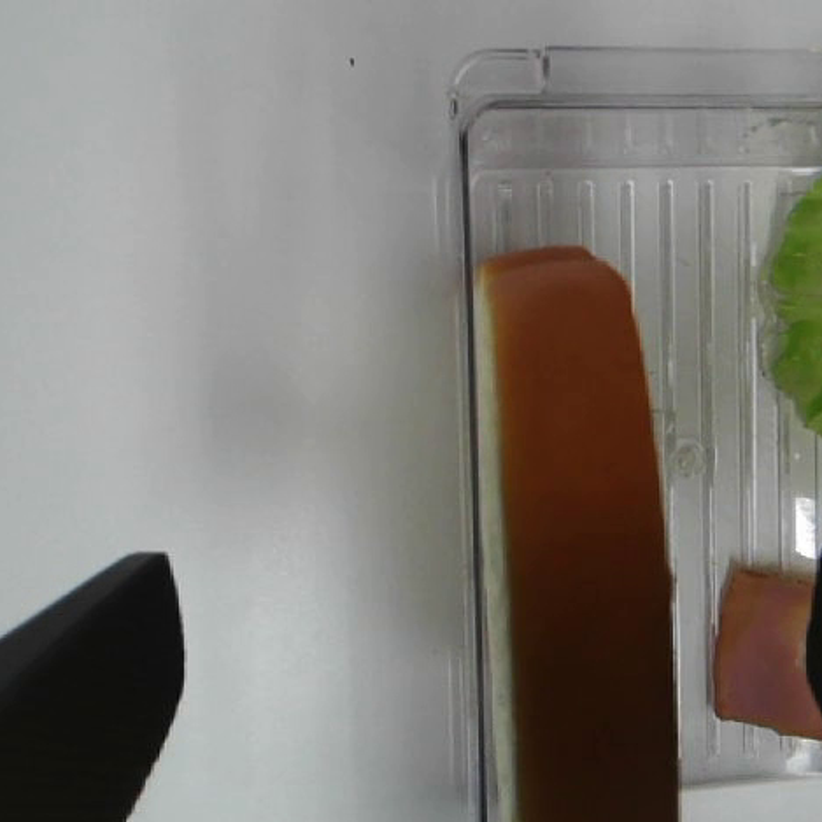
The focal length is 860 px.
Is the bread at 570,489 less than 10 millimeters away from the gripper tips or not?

No.

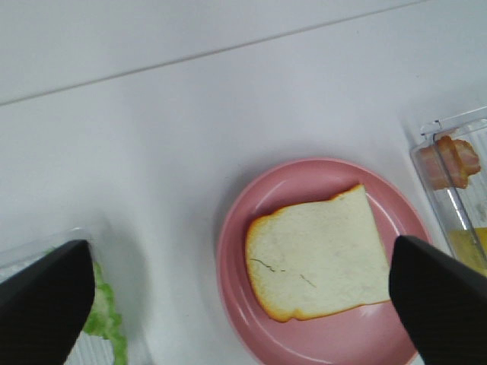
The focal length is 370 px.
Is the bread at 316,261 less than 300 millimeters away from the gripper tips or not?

Yes.

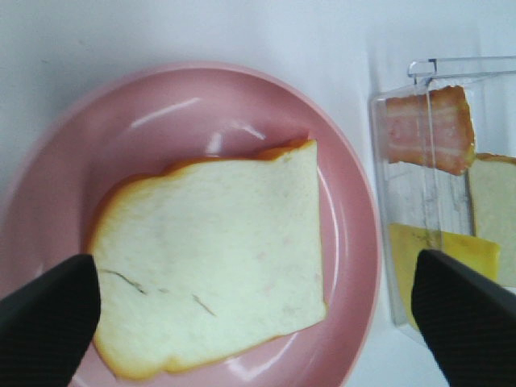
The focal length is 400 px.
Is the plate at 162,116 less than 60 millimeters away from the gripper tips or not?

No.

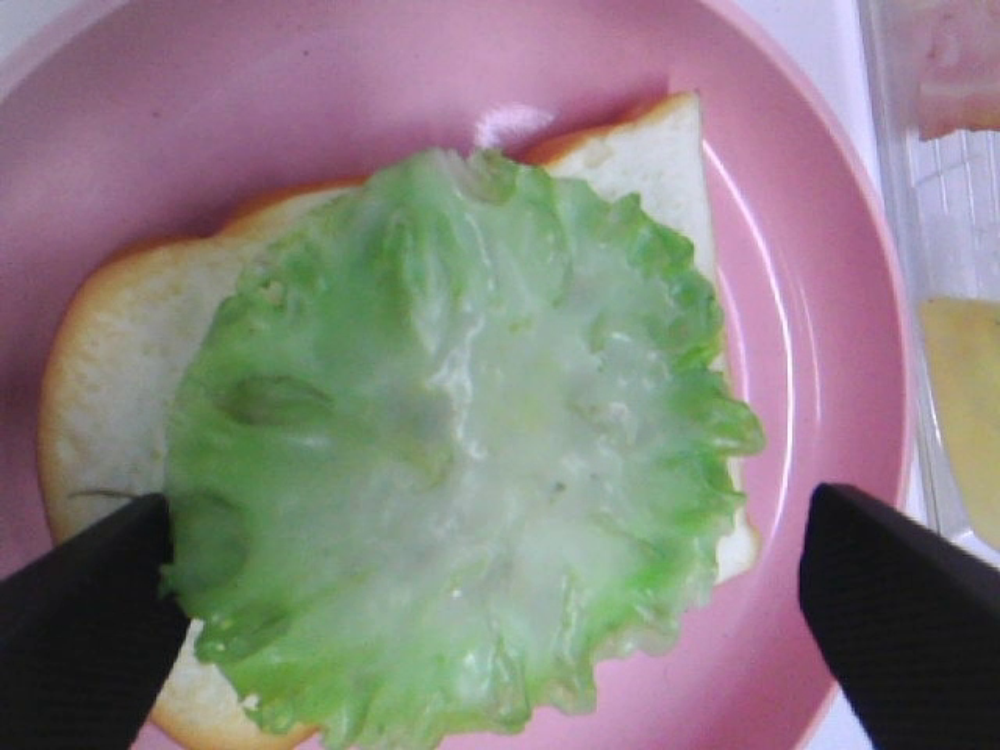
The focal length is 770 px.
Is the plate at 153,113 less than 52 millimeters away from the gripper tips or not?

No.

